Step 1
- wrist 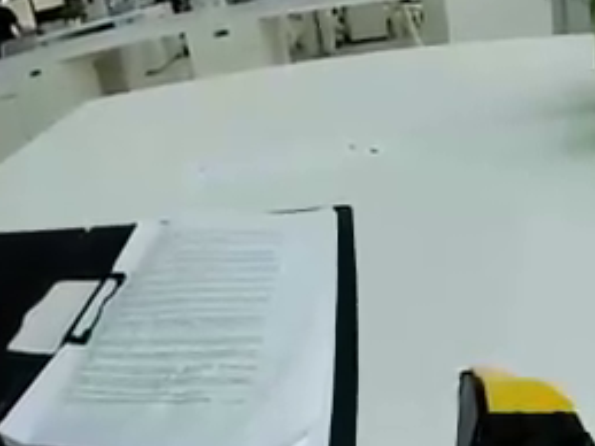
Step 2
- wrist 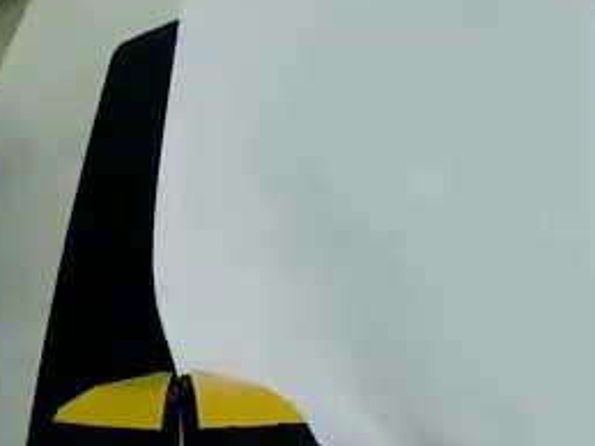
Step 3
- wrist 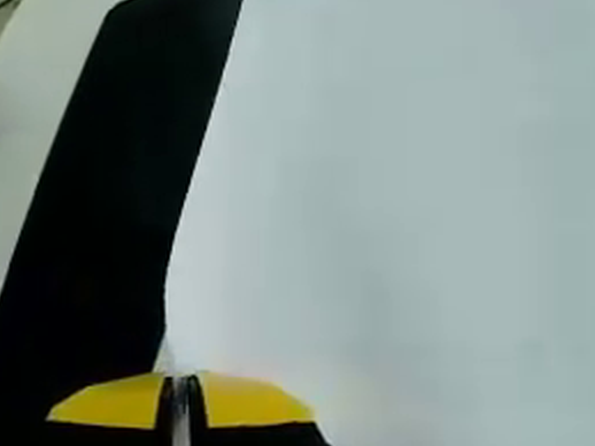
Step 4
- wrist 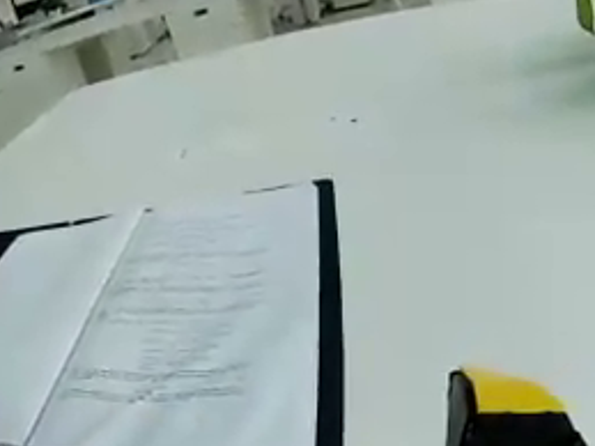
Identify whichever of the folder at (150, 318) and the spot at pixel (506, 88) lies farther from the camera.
My answer is the spot at pixel (506, 88).
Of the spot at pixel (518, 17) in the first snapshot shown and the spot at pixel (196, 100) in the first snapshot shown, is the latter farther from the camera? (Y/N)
N
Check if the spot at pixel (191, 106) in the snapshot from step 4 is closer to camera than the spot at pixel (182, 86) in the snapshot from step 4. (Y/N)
Y
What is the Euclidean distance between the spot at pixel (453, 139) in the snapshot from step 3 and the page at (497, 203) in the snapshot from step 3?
Roughly 2.3 cm.
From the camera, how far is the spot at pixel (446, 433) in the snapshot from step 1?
26.0 cm.
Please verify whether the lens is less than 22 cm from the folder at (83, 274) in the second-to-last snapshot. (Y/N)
Y
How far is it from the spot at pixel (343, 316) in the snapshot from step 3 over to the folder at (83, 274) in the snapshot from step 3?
Best guess: 10.9 cm.
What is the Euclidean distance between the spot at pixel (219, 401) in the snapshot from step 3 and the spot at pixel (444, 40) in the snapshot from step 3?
approx 12.2 cm
